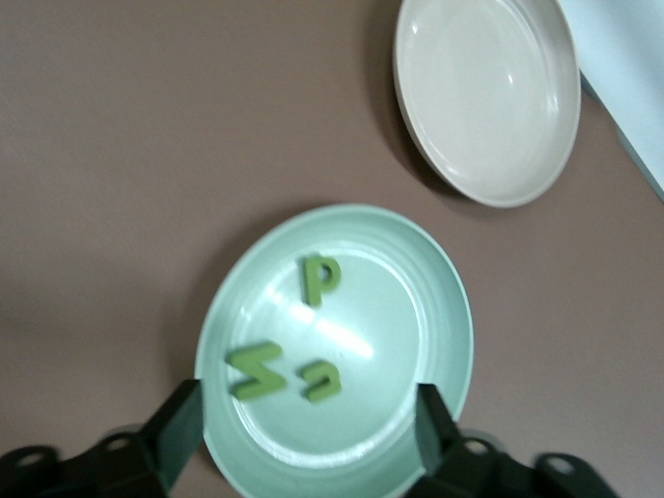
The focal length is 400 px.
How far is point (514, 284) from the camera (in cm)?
36.6
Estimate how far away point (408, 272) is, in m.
0.301
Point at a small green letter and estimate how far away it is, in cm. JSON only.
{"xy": [322, 270], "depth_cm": 27.5}
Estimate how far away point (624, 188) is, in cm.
44.5
